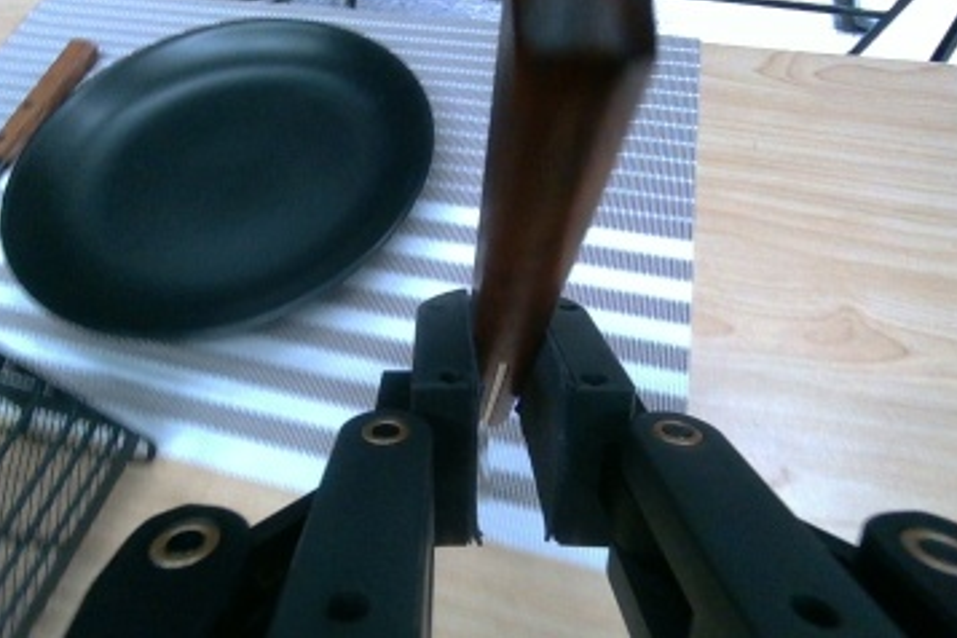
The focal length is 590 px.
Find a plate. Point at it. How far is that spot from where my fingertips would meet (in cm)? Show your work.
Where the fingertips would meet: pixel (484, 349), depth ≈ 11.2 cm
Plate: pixel (210, 170), depth ≈ 30.5 cm
Ahead = object depth - fingertip depth = 30.5 - 11.2 = 19.3 cm
Right of the fingertips ≈ -12.9 cm
Down from the fingertips ≈ -8.3 cm
Distance = √(ahead² + right² + down²) = √(19.3² + (-12.9)² + (-8.3)²) = 24.7 cm
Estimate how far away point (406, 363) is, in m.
0.25
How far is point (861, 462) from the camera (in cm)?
21.4
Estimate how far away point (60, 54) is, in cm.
38.4
